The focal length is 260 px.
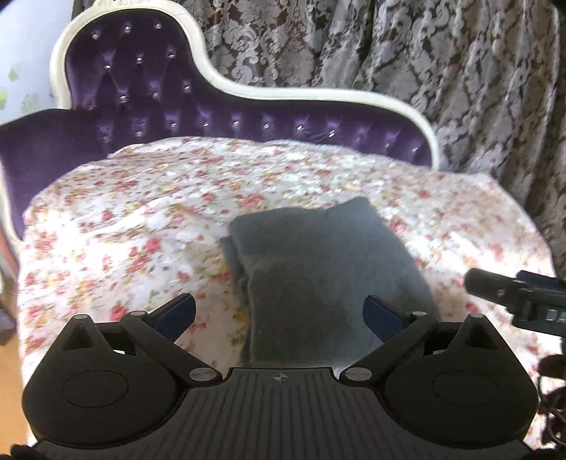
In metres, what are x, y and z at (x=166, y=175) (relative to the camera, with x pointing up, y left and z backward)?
(0.116, 0.219, -0.464)

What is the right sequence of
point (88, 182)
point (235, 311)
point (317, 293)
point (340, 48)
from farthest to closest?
point (340, 48), point (88, 182), point (235, 311), point (317, 293)

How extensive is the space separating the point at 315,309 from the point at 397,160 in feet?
2.378

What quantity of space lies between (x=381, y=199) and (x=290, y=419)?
0.487 m

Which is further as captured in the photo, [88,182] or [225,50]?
[225,50]

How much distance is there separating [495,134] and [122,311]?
3.556 feet

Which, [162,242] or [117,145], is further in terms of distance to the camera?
[117,145]

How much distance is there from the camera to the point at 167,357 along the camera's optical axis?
6.7 cm

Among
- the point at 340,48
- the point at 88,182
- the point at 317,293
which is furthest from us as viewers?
the point at 340,48

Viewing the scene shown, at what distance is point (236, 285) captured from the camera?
0.259m

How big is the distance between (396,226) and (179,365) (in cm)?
40.2

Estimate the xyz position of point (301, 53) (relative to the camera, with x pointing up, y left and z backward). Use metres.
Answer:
(0.532, -0.062, -0.635)

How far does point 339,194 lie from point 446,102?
615mm

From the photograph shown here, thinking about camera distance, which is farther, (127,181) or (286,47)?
(286,47)

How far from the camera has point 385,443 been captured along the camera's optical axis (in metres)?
0.037

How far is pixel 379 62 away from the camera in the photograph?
25.78 inches

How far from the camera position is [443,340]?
0.078 m

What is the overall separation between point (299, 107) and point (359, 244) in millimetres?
576

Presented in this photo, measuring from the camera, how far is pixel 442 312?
10.20 inches

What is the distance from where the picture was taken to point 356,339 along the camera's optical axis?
178 millimetres

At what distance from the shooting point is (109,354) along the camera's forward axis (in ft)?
0.200

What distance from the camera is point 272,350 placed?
16.4cm

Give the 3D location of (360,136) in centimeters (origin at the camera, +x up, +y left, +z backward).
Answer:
(29.9, -24.1, -72.1)
